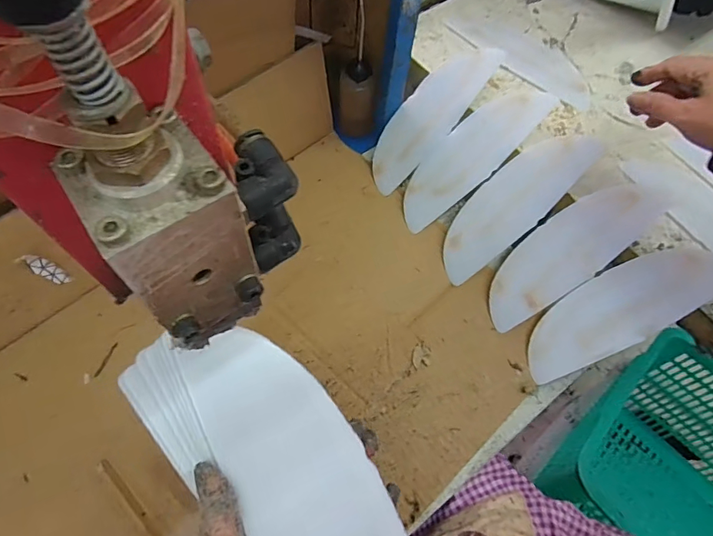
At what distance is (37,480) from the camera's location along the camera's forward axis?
1.356 ft

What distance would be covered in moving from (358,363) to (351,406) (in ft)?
0.139

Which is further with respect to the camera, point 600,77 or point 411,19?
point 600,77

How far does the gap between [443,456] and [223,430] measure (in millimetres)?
257

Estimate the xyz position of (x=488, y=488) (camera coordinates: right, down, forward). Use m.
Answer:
(0.140, 0.235, 0.503)

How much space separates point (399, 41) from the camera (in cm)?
47.9

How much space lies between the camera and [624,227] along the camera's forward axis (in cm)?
48.6

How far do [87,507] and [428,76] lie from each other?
1.971 ft

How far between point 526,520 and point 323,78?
535mm

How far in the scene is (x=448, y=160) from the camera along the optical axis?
551mm

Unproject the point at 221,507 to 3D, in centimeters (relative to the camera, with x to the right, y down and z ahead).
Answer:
(-6.8, 11.9, 22.8)

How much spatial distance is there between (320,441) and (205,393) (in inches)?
2.77

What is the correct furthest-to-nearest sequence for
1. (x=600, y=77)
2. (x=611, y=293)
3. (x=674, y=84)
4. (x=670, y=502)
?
1. (x=670, y=502)
2. (x=600, y=77)
3. (x=611, y=293)
4. (x=674, y=84)

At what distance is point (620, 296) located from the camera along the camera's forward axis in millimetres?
481

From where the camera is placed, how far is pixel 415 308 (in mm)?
503

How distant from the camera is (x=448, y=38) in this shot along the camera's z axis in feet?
2.002

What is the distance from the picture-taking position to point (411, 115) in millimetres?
569

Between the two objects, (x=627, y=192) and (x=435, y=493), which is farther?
(x=627, y=192)

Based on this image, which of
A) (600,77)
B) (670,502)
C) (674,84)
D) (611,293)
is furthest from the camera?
(670,502)

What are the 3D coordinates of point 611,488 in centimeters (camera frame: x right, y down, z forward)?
(49.5, 42.7, 92.8)

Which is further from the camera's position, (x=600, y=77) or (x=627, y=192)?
(x=600, y=77)

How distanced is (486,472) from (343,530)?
0.312 meters

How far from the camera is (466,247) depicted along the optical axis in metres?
0.523
